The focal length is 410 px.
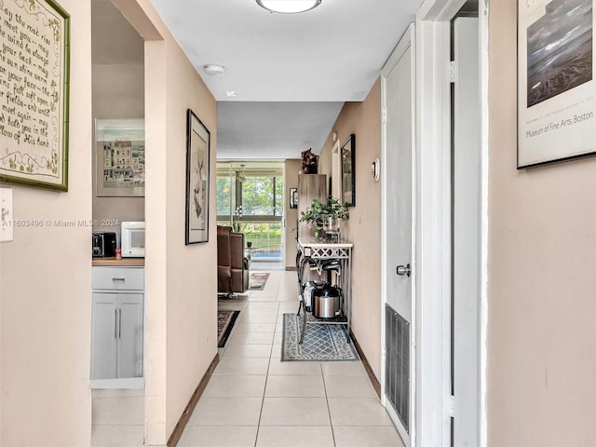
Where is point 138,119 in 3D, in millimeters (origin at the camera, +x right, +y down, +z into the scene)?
(-1116, -725, 2854)

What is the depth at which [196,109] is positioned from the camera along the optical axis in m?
2.69

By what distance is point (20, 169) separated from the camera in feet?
3.05

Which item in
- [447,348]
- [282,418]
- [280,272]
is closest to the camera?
[447,348]

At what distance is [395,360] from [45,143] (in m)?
2.07

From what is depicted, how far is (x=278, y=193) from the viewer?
919 centimetres

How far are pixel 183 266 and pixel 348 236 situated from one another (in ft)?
7.20

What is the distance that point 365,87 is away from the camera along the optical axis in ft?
9.93

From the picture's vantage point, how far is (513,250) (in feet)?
3.76

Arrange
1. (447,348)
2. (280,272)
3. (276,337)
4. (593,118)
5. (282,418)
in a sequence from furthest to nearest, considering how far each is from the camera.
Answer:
1. (280,272)
2. (276,337)
3. (282,418)
4. (447,348)
5. (593,118)

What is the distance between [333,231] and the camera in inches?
178

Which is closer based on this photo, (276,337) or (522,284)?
(522,284)

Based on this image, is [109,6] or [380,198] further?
[380,198]

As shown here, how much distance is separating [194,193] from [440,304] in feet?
5.20

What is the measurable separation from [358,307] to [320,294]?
1.99 feet

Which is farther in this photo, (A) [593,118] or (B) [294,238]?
(B) [294,238]

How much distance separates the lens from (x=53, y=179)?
1058 millimetres

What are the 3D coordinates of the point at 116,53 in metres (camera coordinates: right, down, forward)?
(-1.18, -1.11, 2.66)

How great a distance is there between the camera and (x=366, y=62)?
2.56 m

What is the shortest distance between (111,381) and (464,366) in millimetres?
1997

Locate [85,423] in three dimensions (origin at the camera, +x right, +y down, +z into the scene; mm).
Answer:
(-645, 605, 1237)

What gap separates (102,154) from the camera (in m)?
2.88

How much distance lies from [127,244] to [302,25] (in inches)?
68.4
